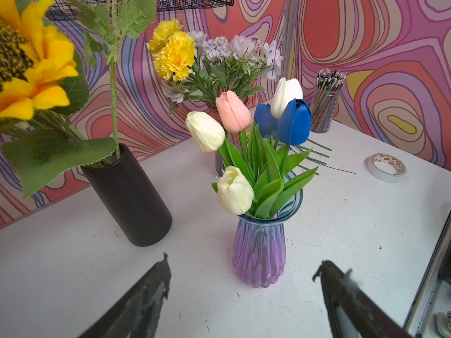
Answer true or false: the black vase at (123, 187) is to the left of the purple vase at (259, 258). true
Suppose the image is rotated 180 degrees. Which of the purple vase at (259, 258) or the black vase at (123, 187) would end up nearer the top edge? the purple vase
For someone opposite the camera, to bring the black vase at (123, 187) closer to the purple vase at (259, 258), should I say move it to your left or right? left
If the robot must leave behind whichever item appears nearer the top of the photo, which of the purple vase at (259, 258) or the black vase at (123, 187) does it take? the purple vase
